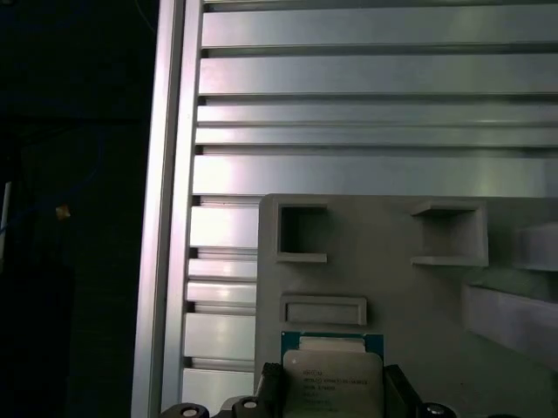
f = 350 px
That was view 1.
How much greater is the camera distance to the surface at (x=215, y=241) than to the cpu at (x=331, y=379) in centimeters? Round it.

13 cm

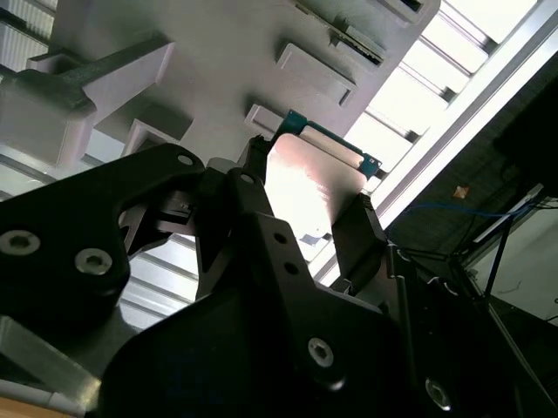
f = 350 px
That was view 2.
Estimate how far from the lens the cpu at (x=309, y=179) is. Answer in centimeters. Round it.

15 cm

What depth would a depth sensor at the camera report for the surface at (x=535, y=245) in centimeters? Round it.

118 cm

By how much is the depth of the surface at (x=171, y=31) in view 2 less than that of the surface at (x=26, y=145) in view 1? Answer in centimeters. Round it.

93 cm

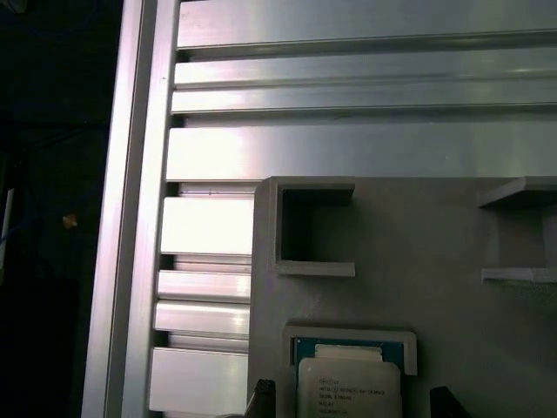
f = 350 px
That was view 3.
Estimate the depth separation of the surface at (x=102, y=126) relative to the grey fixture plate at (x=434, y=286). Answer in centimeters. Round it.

93 cm

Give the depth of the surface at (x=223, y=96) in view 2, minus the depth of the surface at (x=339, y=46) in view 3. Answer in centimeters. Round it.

7 cm

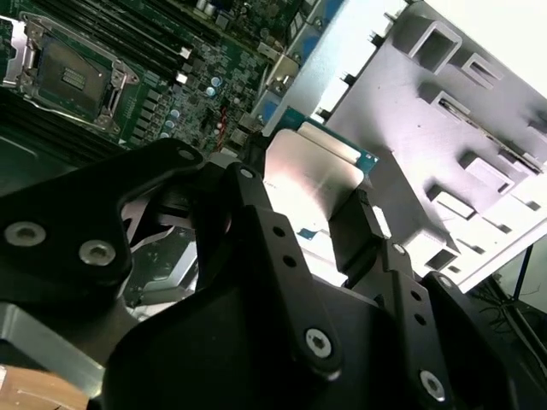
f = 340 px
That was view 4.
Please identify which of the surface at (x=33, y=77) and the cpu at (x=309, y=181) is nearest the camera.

The cpu at (x=309, y=181)

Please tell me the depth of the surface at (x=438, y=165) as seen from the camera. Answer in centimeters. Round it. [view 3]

17 cm

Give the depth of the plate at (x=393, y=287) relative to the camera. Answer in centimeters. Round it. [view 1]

24 cm

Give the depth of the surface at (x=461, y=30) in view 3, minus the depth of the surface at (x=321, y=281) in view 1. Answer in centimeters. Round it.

-6 cm

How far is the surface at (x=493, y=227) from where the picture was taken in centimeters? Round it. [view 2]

104 cm

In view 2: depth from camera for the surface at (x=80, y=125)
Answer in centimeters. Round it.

13 cm

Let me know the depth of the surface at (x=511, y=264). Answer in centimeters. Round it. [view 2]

123 cm

